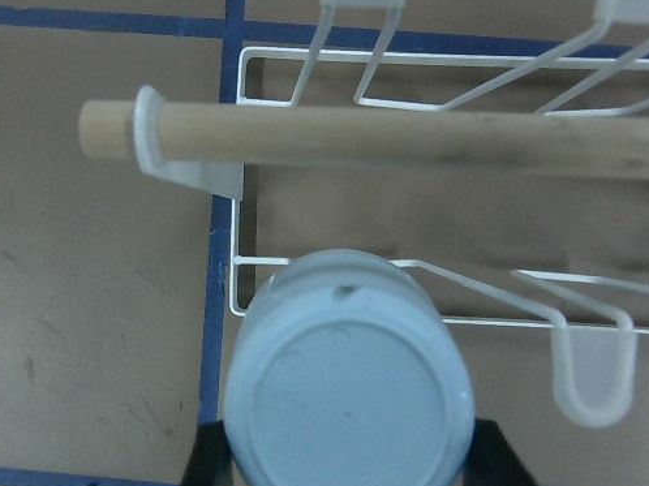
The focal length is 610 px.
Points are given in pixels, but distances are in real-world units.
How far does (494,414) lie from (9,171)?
0.905ft

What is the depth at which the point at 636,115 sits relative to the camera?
0.30 metres

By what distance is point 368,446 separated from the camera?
144 millimetres

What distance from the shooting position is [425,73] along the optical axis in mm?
303

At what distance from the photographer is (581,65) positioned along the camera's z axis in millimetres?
301

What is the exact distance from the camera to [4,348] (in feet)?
1.01

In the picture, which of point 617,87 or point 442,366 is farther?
point 617,87

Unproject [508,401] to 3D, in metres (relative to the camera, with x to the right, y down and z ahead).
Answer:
(0.092, 0.079, 0.308)

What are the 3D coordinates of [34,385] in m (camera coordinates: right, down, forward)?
(-0.150, 0.073, 0.308)

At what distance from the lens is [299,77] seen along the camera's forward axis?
303 mm

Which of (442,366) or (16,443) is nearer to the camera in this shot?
(442,366)

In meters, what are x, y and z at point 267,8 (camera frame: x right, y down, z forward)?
(-0.029, -0.118, 0.303)

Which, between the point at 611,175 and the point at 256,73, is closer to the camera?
the point at 611,175

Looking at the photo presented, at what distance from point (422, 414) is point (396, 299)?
28 mm

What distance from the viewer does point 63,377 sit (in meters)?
0.31

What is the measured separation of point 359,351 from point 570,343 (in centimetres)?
5.3

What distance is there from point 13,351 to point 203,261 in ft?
0.36

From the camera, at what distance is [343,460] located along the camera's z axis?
0.14 m

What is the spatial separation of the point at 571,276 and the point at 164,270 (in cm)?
20.3

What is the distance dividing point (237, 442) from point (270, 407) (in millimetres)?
12

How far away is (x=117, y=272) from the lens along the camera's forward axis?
0.31 meters
